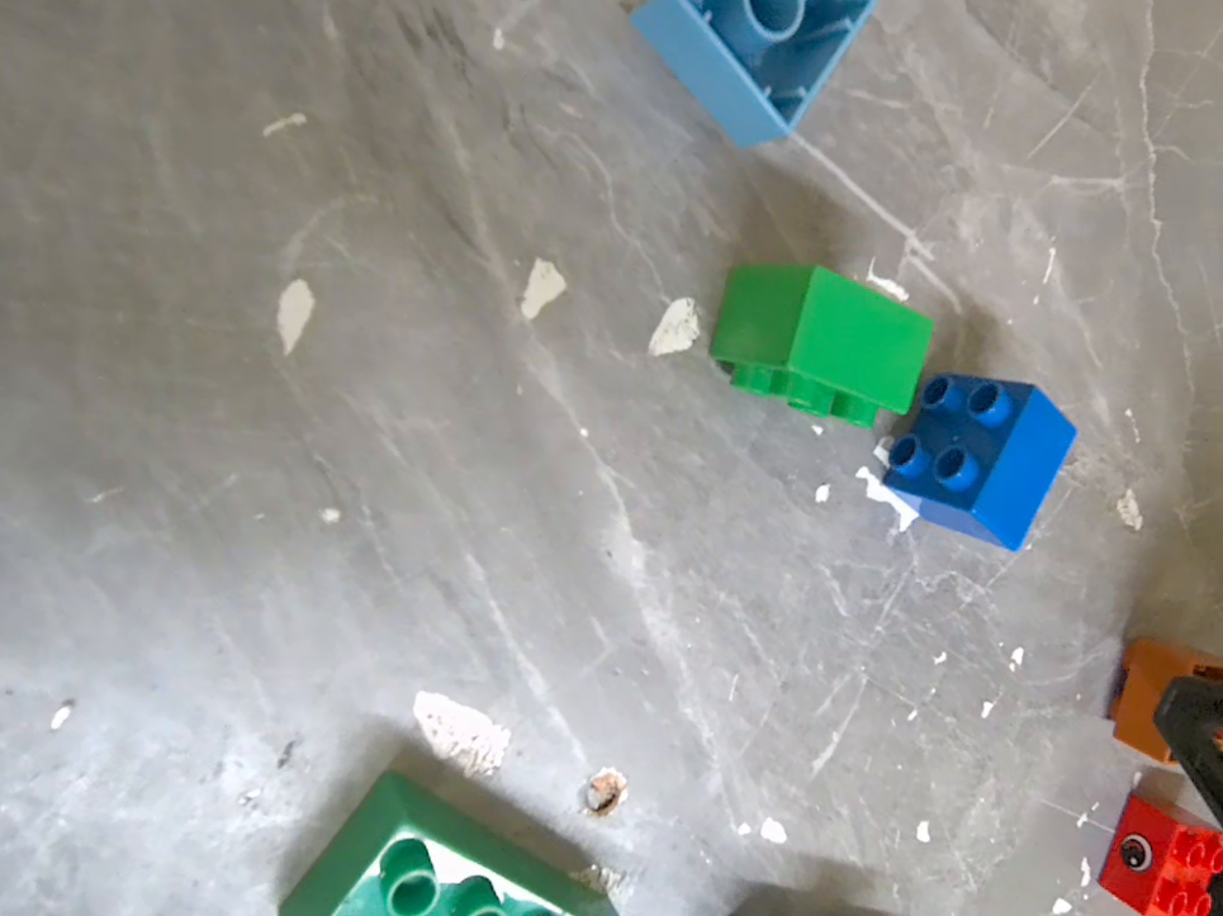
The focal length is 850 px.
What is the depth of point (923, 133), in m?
0.202
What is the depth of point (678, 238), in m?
0.176
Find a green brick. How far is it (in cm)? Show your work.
Location: (815, 340)
Endpoints: (720, 311), (920, 373)
Apparent size = sqrt((920 - 720)^2 + (373 - 311)^2) = 209 px
Physical size ≈ 4.3 cm
Depth = focal length * physical size / apparent size = 850 * 4.3 / 209 = 17.5 cm
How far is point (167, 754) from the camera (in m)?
0.146
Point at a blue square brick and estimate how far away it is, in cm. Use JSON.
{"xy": [757, 6], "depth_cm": 16.0}
